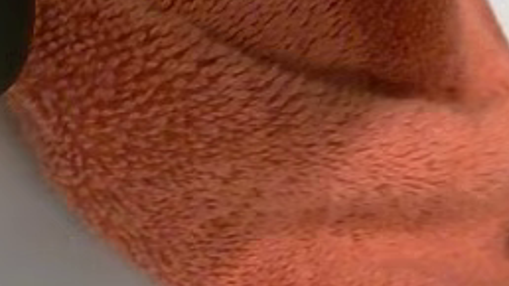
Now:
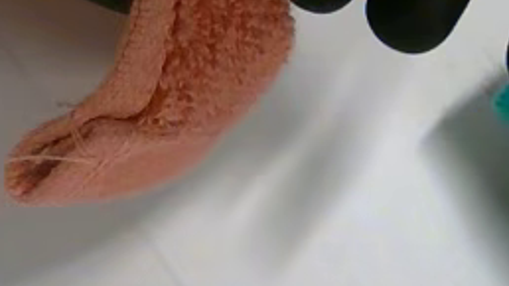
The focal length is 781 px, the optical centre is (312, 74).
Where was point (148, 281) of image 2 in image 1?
out of view
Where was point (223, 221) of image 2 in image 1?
out of view
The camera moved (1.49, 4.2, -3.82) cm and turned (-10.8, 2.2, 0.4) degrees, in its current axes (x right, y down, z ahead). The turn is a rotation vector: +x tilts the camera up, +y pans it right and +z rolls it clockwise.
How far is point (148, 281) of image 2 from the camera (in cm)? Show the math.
Match in image 1: out of view, so can't triangulate
Estimated depth ≈ 15.2 cm
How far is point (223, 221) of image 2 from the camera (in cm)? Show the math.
Match in image 1: out of view, so can't triangulate
Estimated depth ≈ 17.0 cm
